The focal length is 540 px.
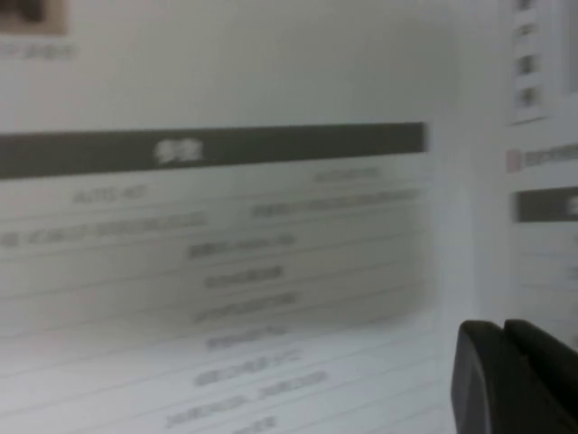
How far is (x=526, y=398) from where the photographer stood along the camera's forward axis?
0.264ft

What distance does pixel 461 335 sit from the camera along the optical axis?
10.9cm

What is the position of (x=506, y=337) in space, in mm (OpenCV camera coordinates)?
(40, 21, 101)

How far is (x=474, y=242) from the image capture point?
172 mm

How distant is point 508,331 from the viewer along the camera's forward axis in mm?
104

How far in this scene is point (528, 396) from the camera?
0.08 m

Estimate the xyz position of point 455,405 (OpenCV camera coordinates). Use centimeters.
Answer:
(3.5, 3.7, 11.3)

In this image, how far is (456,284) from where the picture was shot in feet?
0.56

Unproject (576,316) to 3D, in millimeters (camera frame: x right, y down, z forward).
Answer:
(89, 28, 168)

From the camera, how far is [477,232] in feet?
0.56

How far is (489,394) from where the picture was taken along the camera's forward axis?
83 millimetres

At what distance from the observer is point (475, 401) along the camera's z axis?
96 mm
